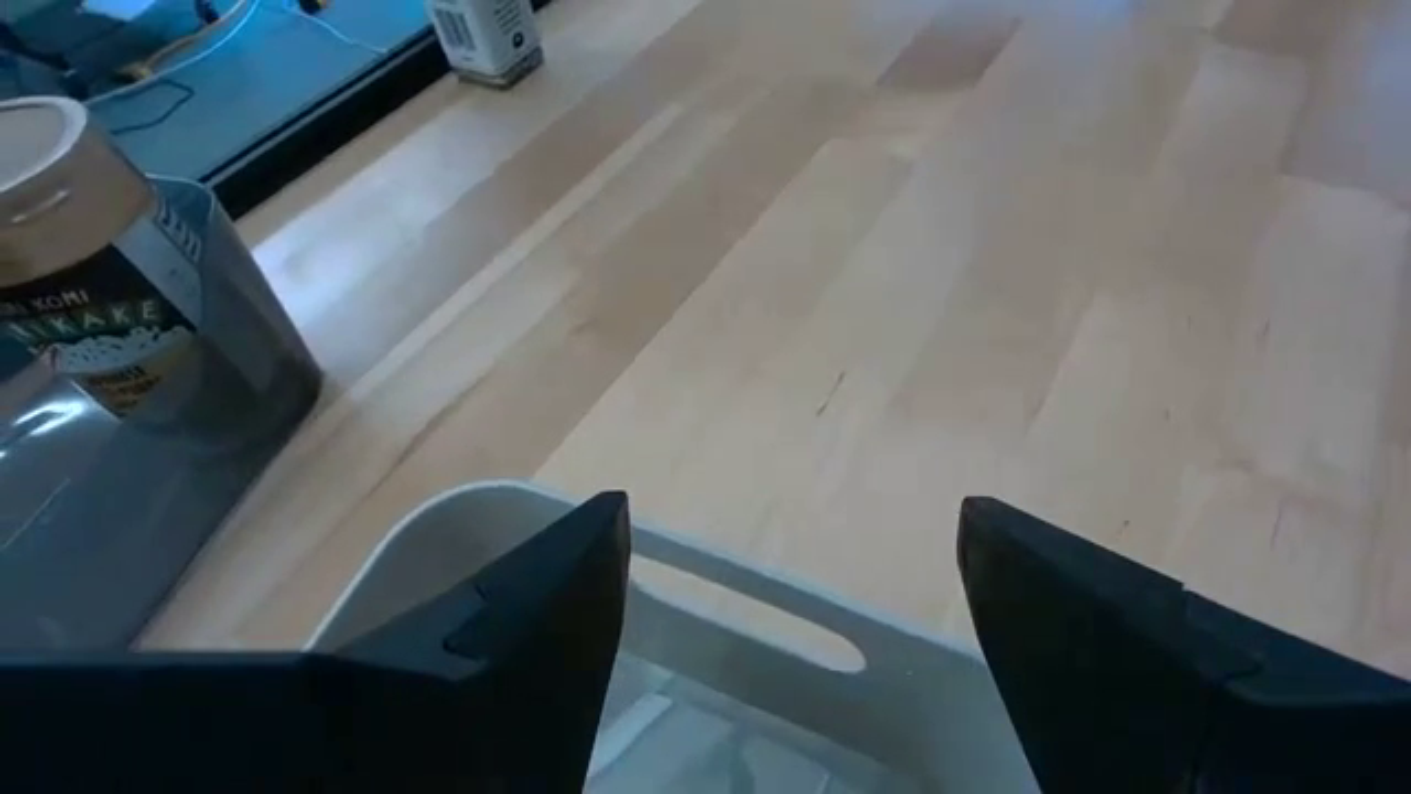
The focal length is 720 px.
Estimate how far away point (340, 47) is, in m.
2.528
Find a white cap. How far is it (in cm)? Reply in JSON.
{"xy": [76, 195], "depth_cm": 19.3}
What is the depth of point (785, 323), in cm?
28.5
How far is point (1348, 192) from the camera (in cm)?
29.5
